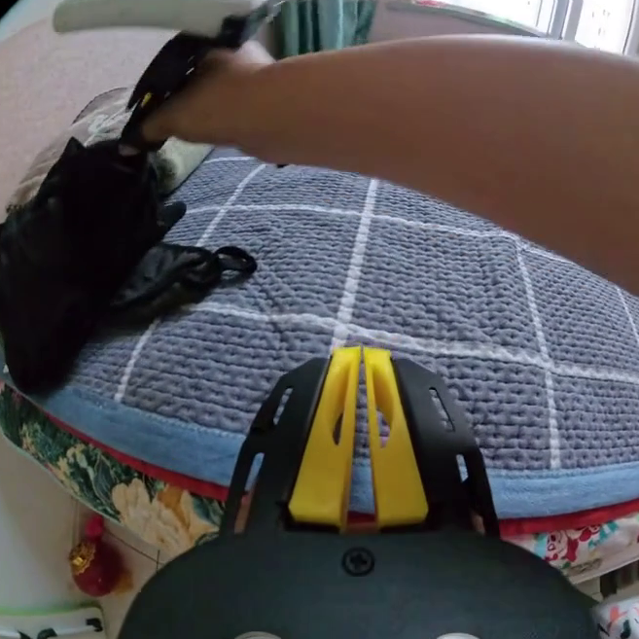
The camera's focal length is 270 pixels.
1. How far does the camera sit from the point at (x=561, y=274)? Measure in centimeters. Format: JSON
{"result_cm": 23.2}
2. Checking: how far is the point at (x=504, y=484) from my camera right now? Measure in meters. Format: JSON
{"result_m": 0.126}
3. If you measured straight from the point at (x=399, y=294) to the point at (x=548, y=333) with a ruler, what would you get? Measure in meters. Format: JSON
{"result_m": 0.145}
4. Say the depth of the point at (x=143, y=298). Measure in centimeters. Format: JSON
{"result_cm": 25.9}
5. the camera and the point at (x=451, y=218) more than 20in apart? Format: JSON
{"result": false}
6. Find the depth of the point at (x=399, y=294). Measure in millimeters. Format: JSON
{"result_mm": 230}
